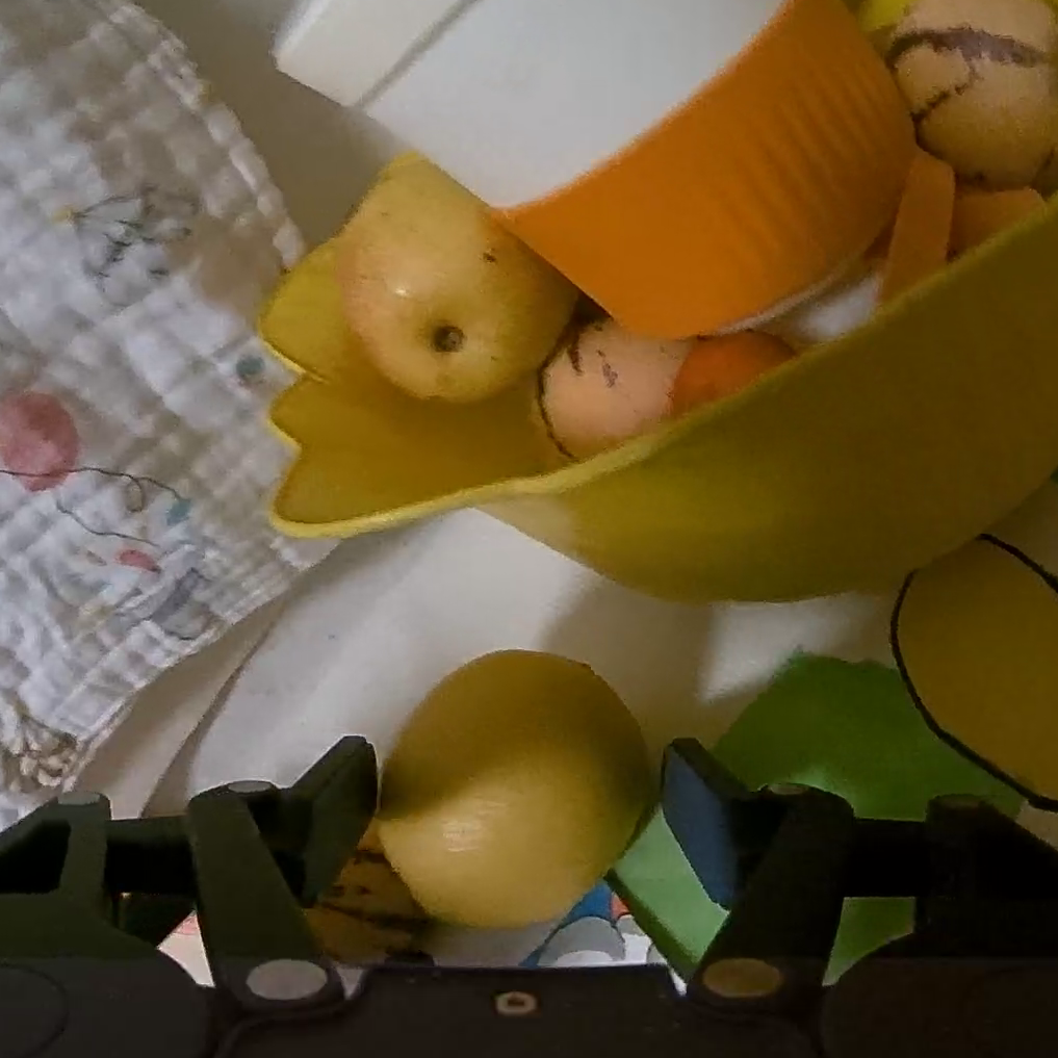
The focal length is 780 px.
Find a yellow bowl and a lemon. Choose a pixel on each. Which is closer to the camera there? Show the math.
Yellow bowl: pixel (903, 435), depth ≈ 8.7 cm
Lemon: pixel (521, 778), depth ≈ 14.2 cm
Depths: 8.7 < 14.2
Closer: yellow bowl
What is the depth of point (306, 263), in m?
0.192
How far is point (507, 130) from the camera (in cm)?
10.5
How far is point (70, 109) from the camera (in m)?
0.143
